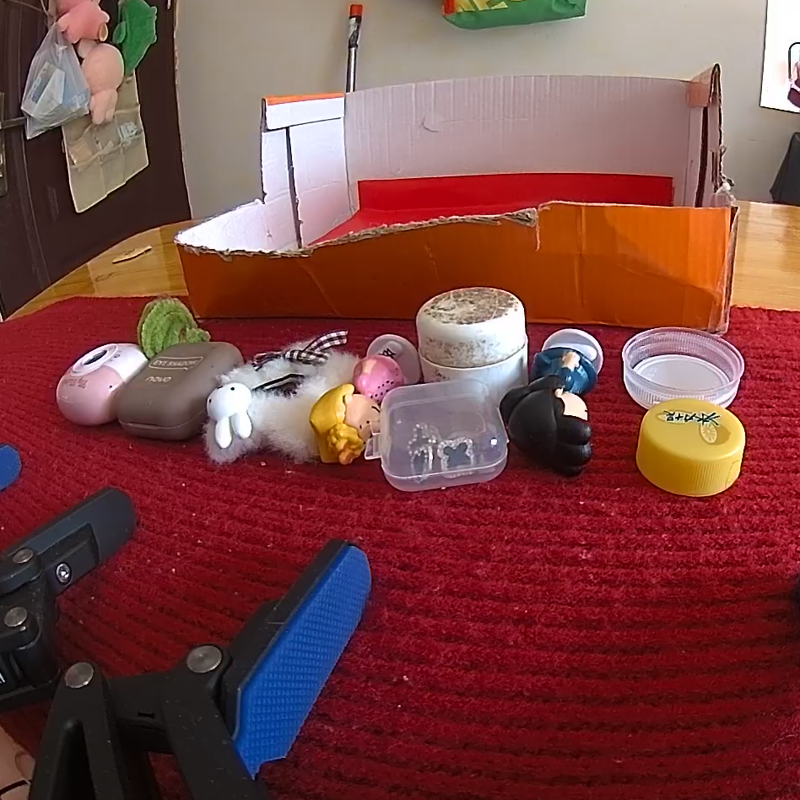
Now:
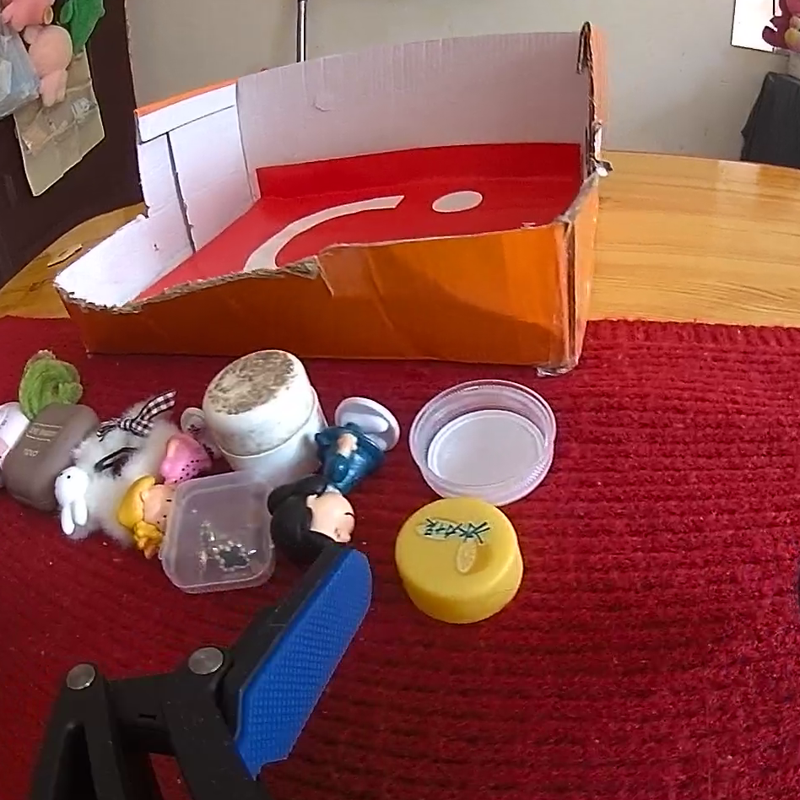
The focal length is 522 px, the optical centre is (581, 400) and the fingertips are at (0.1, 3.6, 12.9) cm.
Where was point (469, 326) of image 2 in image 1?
[646, 289]
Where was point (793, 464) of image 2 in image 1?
out of view
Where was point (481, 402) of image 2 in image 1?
[665, 346]
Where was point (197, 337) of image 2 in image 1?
[356, 294]
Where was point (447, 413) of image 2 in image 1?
[641, 352]
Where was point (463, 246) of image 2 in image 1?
[659, 216]
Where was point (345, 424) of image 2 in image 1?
[561, 349]
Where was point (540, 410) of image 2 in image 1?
[722, 349]
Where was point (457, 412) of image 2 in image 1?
[647, 353]
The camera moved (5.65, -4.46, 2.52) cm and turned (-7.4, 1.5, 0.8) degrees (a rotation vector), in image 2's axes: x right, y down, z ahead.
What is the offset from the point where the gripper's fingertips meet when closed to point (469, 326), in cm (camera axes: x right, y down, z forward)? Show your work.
In image 1: (646, 289)
Lens distortion: small
Corrected for the turn = (646, 289) rotated by (7.4, -1.5, -0.8) degrees = (632, 216)
Disparity in x = 632 - 469 = 163 px
Pixels from centre = 632 - 581 = 51 px
Depth = (focal length * move right - pixels from centre * move ahead) / disparity = (522 * 5.65 - 51 * 2.52) / 163 = (2949.3 - 128.52) / 163 = 2820.78 / 163 = 17.3 cm
Right of the camera = (x - centre x) * depth / focal length = (469 - 581) * 17.3 / 522 = -3.7 cm
Down from the camera = (y - centre y) * depth / focal length = (326 - 400) * 17.3 / 522 = -2.5 cm
From the fingertips = (right, down, depth) - fingertips = (-3.7, -2.5, 17.3) - (0.1, 3.6, 12.9) = (-3.8, -6.1, 4.4) cm
Would the fingertips close on that exact spot? no
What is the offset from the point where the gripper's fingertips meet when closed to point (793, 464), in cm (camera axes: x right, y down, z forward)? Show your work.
In image 1: out of view, so can't triangulate
Estimated depth ~ 15.2 cm
Right of the camera ~ 6.6 cm
Down from the camera ~ 2.0 cm
From the fingertips = (right, down, depth) - fingertips = (6.6, 2.0, 15.2) - (0.1, 3.6, 12.9) = (6.5, -1.6, 2.3) cm
Would the fingertips close on that exact spot? no
